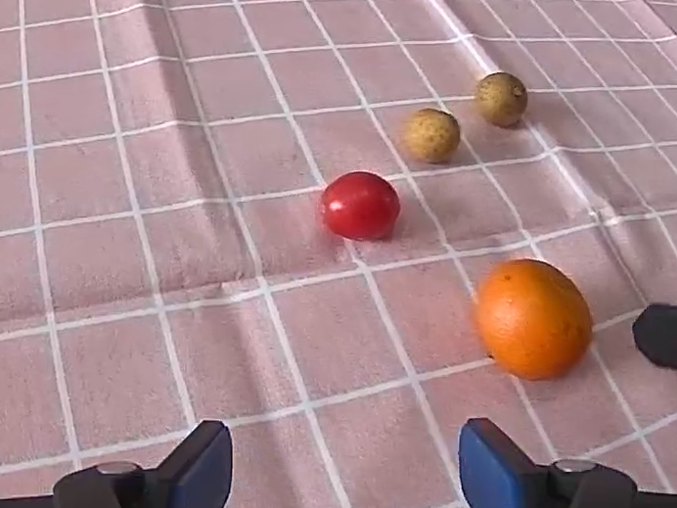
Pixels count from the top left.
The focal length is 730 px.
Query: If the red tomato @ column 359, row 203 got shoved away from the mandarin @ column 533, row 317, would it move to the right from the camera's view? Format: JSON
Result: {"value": "no"}
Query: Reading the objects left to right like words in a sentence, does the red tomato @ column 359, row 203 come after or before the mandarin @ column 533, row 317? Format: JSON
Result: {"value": "before"}
